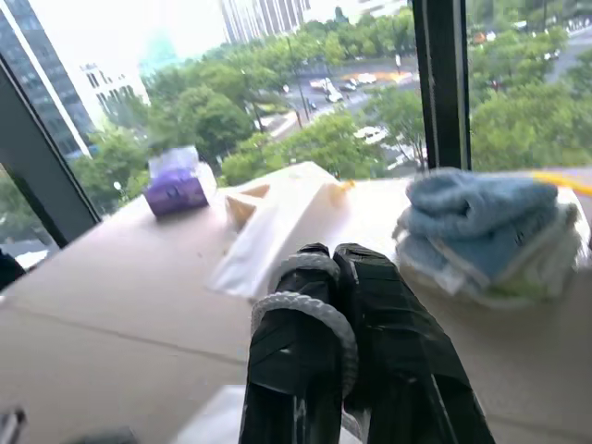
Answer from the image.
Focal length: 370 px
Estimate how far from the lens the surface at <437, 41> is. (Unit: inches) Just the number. 24.1
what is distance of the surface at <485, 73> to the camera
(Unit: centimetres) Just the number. 67.9
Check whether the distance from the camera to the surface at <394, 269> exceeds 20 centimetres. No.
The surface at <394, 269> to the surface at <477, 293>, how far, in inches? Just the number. 11.3
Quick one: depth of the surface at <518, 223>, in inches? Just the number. 11.8
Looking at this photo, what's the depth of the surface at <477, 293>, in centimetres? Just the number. 32.0
